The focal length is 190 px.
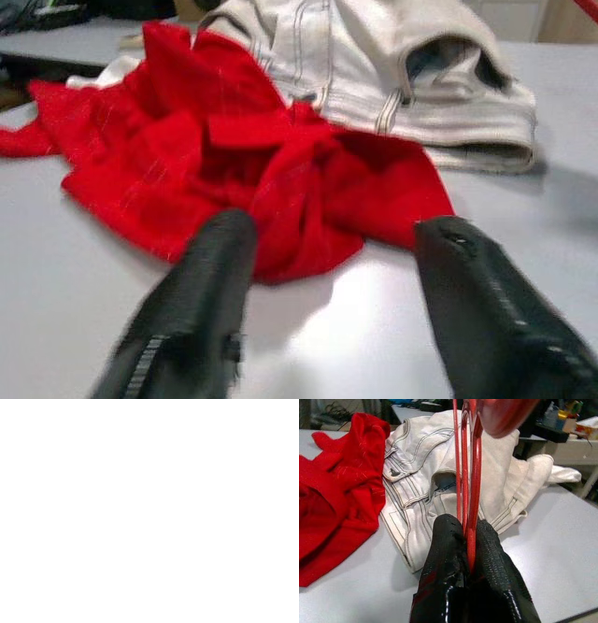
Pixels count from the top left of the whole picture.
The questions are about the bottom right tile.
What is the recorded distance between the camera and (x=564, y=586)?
0.748 feet

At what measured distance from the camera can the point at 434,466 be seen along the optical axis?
13.31 inches

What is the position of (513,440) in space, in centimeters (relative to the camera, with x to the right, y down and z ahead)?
(11.4, -11.7, 32.4)

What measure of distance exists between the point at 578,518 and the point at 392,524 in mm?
337

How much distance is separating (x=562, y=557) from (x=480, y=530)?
24.9 centimetres

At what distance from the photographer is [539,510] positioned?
0.361 metres

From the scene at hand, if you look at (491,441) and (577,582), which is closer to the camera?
(577,582)

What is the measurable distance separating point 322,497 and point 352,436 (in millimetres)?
181

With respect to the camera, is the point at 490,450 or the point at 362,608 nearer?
the point at 362,608

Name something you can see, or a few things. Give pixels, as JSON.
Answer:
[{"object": "red wires", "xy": [468, 487]}]

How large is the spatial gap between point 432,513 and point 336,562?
4.83 inches

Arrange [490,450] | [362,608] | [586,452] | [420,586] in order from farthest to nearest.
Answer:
[586,452], [490,450], [362,608], [420,586]

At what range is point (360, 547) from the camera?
0.242 meters

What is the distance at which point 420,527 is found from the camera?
23.1cm

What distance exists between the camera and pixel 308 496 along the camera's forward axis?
9.10 inches

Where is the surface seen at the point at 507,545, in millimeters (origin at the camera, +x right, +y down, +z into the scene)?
(87, 53, 273)

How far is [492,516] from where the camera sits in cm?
25.4

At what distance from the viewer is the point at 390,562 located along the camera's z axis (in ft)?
0.746
